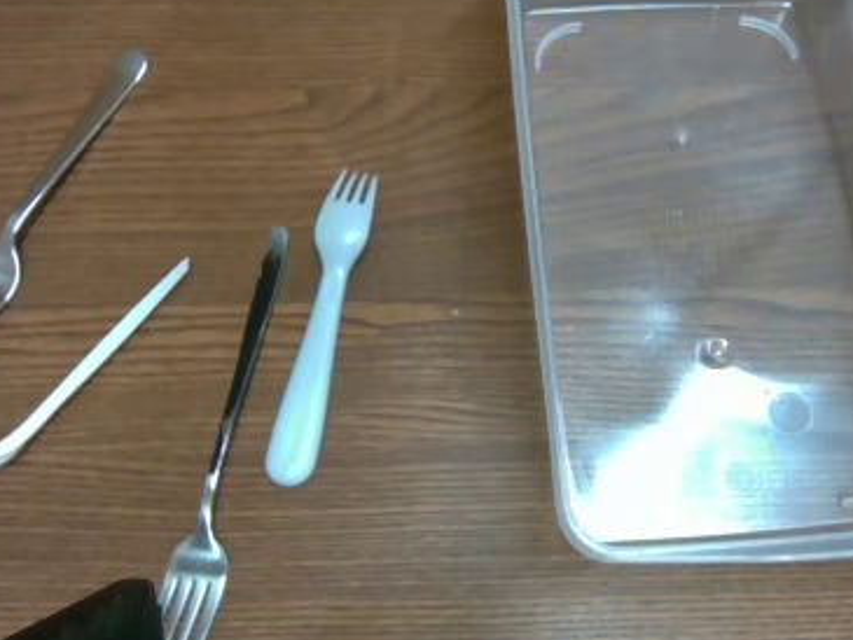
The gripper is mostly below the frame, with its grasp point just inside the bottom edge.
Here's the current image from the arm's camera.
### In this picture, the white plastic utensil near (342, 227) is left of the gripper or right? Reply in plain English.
For alignment with the white plastic utensil near (342, 227), the direction of travel is left.

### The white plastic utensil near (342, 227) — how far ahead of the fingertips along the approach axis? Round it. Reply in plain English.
The forward offset of the white plastic utensil near (342, 227) from the gripper's fingertips along the tool axis is 28 cm.

